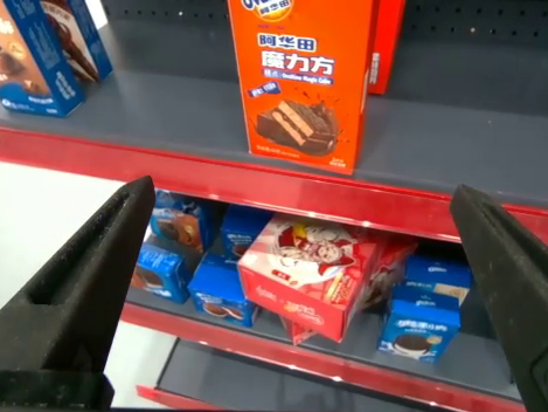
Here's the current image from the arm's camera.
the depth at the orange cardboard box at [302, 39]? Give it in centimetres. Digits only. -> 26.0
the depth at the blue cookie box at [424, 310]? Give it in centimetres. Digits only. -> 56.3
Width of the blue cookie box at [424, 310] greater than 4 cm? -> yes
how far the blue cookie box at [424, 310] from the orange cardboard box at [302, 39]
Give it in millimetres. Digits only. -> 449
